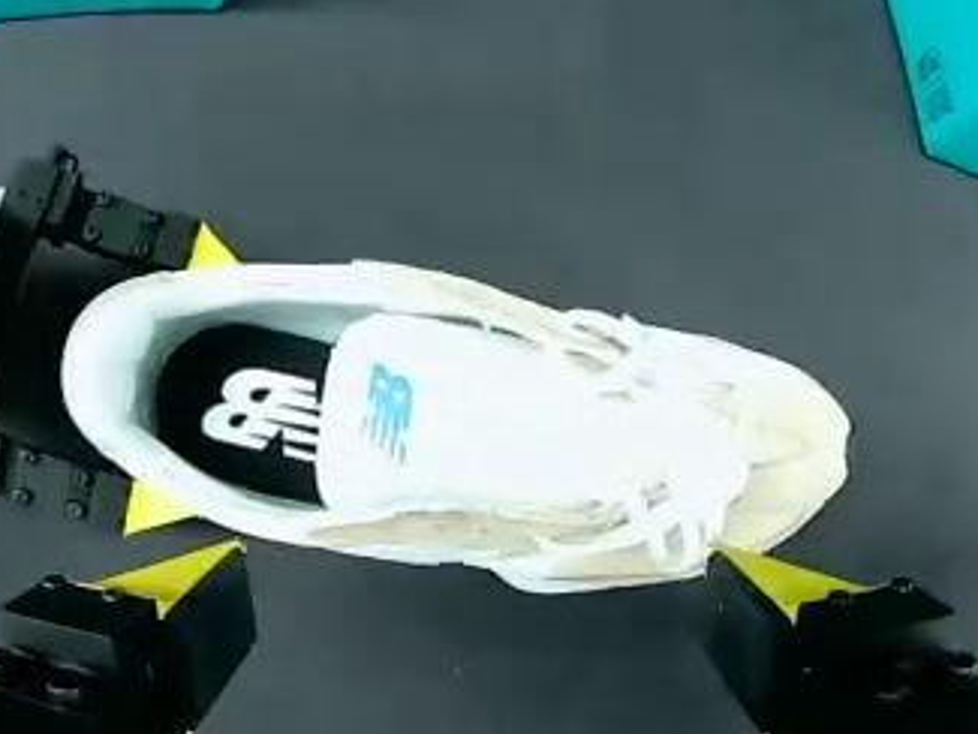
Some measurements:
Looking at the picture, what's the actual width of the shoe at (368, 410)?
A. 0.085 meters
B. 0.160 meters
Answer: A
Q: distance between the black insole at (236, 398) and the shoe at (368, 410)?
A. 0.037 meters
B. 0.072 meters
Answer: B
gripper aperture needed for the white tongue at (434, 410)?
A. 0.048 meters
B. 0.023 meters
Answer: A
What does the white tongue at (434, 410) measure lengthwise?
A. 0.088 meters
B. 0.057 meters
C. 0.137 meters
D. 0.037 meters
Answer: A
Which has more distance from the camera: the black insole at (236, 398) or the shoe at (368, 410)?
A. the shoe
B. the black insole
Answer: B
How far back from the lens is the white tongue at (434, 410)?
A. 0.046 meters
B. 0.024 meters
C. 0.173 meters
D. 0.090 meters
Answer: C
